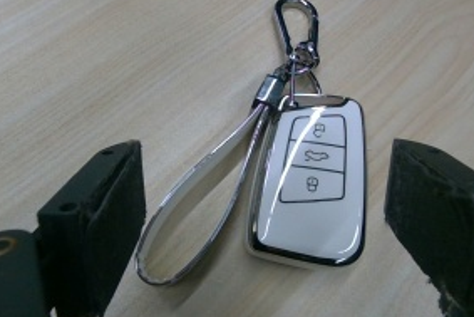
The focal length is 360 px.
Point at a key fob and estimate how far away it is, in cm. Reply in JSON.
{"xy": [307, 193], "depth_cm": 12.6}
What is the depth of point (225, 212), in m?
0.135
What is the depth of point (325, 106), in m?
0.142
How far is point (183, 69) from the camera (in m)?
0.160
